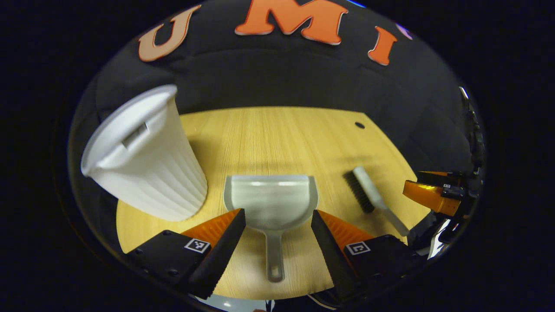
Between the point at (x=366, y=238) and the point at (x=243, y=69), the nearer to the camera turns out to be the point at (x=366, y=238).
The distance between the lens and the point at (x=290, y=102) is 49.1 cm.
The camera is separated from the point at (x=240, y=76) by 37.1 cm.
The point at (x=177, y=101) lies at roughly 38.4 cm from the camera.
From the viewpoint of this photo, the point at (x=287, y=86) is 42.6 cm away.
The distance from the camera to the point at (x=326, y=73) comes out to 38.7 cm.
